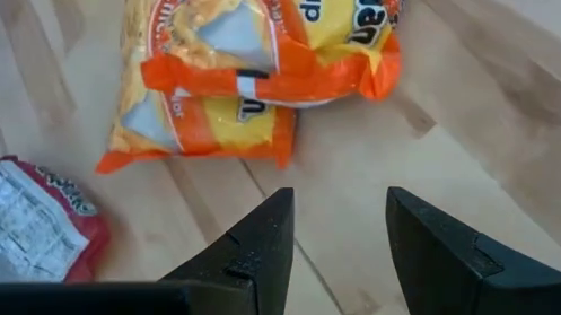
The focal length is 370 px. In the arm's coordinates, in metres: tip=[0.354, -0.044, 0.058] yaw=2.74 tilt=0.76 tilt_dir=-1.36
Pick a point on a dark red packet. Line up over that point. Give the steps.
Dark red packet: at (28, 220)
Where the gripper would land: (402, 218)
Error right in the image ≈ -0.226 m
Error up in the image ≈ 0.002 m
Image right, in the arm's axes = (cos(yaw), sin(yaw)) = (cos(2.74), sin(2.74)) = (-0.920, 0.391)
Image up, in the arm's axes = (-sin(yaw), cos(yaw)) = (-0.391, -0.920)
Move = error right × image right + error up × image up = -0.226 × (-0.920, 0.391) + 0.002 × (-0.391, -0.920) = (0.207, -0.090) m
New position = tip + move = (0.354, -0.044) + (0.207, -0.090) = (0.561, -0.134) m
Distance to move = √(0.207² + (-0.090)²) = 0.226 m
Lined up before moving (within 0.02 m)? 0.226 ≥ 0.02, so no
